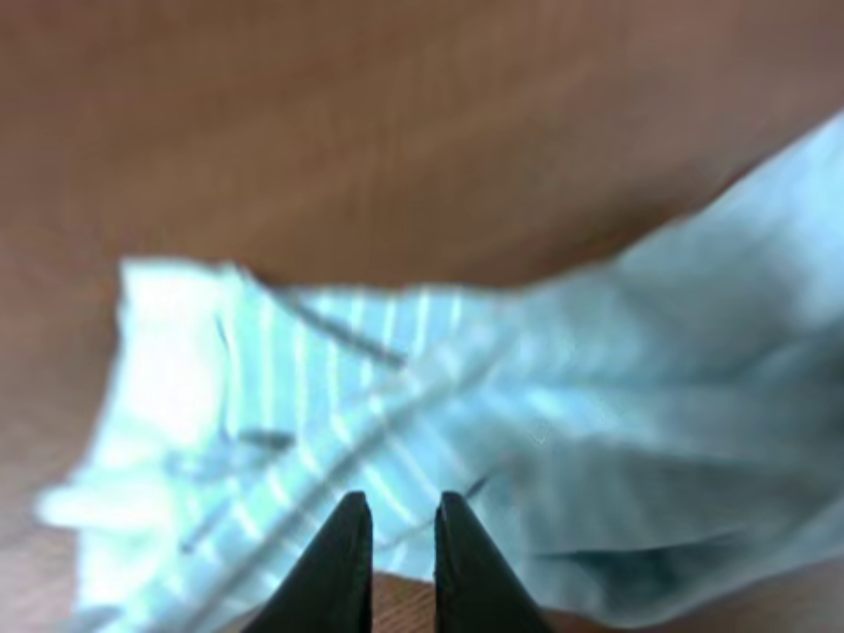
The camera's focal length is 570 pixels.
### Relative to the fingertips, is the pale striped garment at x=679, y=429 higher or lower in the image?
Higher.

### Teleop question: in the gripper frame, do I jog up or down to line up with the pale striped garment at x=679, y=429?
Down.

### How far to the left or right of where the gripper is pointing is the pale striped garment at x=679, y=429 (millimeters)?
Right by 81 mm.

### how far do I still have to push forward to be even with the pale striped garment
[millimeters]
Approx. 66 mm.

